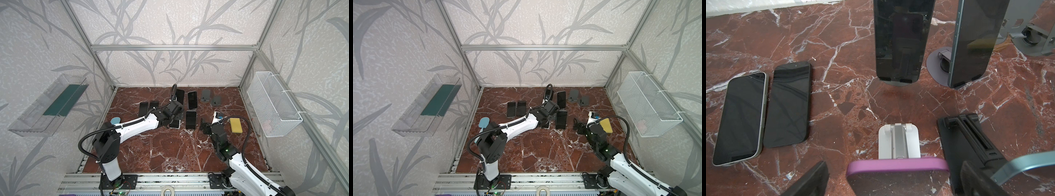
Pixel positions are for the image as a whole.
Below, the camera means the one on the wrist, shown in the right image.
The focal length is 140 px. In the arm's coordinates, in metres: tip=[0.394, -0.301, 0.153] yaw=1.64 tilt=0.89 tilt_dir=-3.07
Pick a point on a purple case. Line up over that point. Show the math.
Purple case: at (897, 183)
Spot straight below the gripper: (893, 171)
Error right in the picture: about 0.001 m
Error up in the picture: about -0.008 m
Picture right, in the arm's axes = (cos(yaw), sin(yaw)) = (cos(1.64), sin(1.64)) = (-0.069, 0.998)
Picture up, in the arm's axes = (-sin(yaw), cos(yaw)) = (-0.998, -0.069)
Move = error right * picture right + error up * picture up = 0.001 * (-0.069, 0.998) + (-0.008) * (-0.998, -0.069) = (0.008, 0.002) m
New position = tip + move = (0.394, -0.301) + (0.008, 0.002) = (0.402, -0.299) m
Distance to move = sqrt(0.008^2 + 0.002^2) = 0.008 m
Already lined up (within 0.02 m)? 0.008 < 0.02, so yes
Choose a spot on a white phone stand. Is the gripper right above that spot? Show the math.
White phone stand: at (898, 138)
Spot straight below the gripper: (893, 171)
Error right in the picture: about 0.008 m
Error up in the picture: about 0.031 m
Picture right, in the arm's axes = (cos(yaw), sin(yaw)) = (cos(1.64), sin(1.64)) = (-0.069, 0.998)
Picture up, in the arm's axes = (-sin(yaw), cos(yaw)) = (-0.998, -0.069)
Move = error right * picture right + error up * picture up = 0.008 * (-0.069, 0.998) + 0.031 * (-0.998, -0.069) = (-0.031, 0.006) m
New position = tip + move = (0.394, -0.301) + (-0.031, 0.006) = (0.363, -0.295) m
Distance to move = sqrt((-0.031)^2 + 0.006^2) = 0.032 m
Lined up (within 0.02 m)? 0.032 >= 0.02, so no
